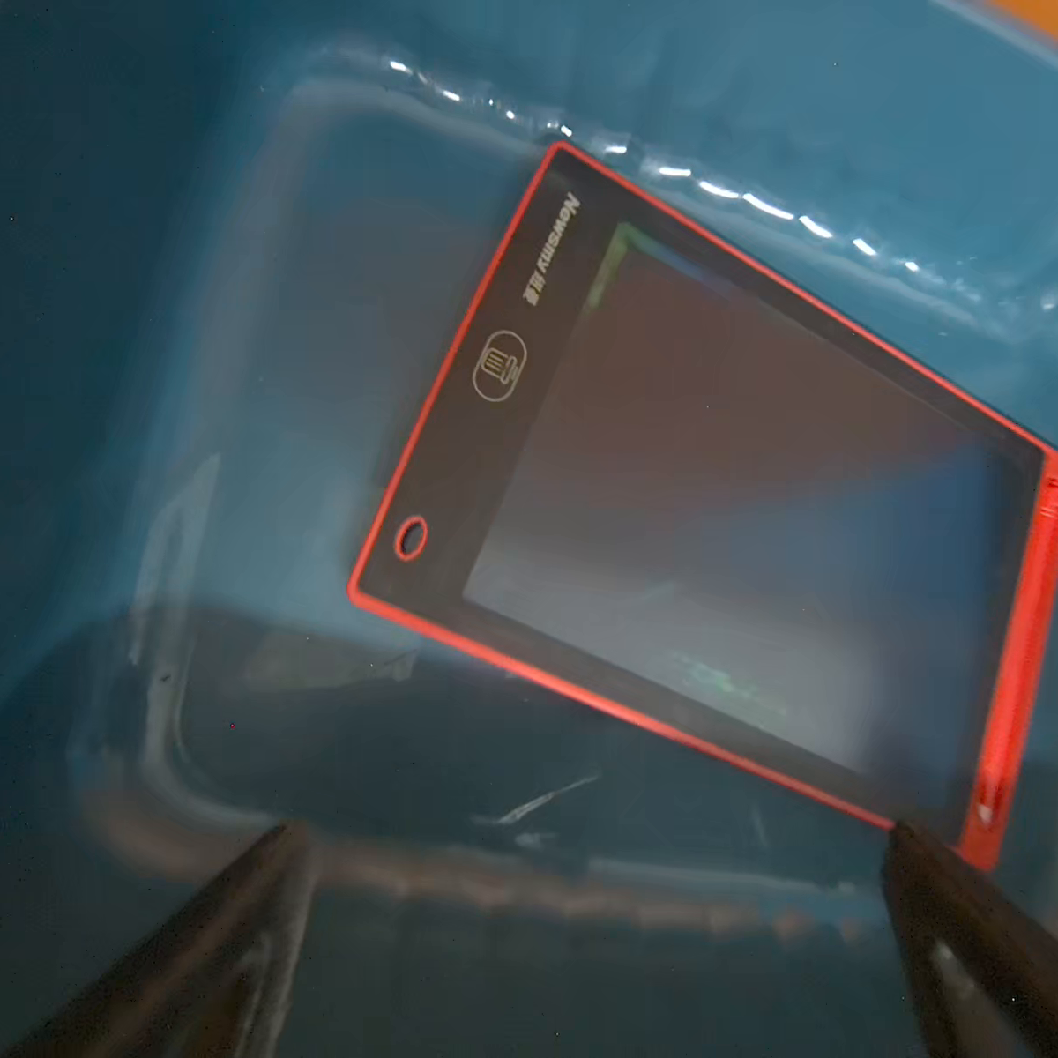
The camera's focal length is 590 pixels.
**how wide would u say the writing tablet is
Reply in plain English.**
The width across the writing tablet works out to 14.1 cm.

